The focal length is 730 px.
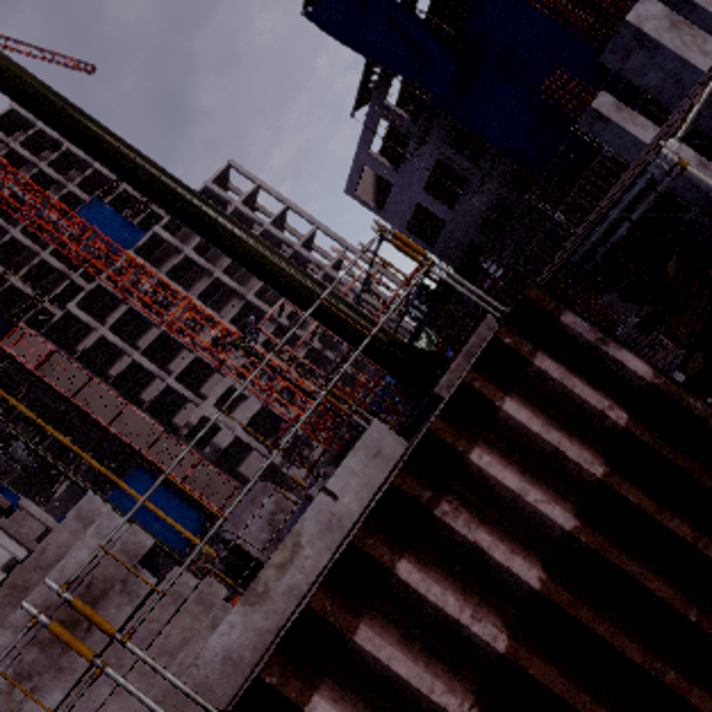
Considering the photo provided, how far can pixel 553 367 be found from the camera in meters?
5.68

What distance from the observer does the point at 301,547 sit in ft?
18.4

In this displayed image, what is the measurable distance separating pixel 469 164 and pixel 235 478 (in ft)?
135

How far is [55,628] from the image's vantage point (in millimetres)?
4396

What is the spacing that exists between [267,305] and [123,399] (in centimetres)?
1675

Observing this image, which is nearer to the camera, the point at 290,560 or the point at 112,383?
the point at 290,560

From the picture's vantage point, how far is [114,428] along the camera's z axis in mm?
62286

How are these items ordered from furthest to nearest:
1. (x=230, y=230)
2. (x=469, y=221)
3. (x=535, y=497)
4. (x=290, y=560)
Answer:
(x=469, y=221) > (x=230, y=230) > (x=290, y=560) > (x=535, y=497)

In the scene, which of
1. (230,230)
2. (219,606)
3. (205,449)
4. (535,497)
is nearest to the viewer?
(535,497)

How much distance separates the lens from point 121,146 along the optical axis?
7136mm

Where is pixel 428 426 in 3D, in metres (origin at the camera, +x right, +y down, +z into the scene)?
(0.55, 0.54, 5.46)

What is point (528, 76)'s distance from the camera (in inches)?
1256

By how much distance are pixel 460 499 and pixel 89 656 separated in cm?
263

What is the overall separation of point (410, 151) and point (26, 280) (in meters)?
50.5

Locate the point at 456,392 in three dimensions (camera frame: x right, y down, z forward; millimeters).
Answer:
(759, 285, 5493)

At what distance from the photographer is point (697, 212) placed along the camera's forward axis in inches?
843

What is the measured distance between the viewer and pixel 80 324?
7313cm

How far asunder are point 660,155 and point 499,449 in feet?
7.65

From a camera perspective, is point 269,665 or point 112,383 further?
point 112,383

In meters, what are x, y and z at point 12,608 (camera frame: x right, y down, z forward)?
(-3.35, 2.47, 7.06)

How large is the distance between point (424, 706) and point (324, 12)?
36403 mm

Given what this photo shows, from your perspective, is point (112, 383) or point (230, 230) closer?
point (230, 230)

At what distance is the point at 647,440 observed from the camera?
18.3 ft
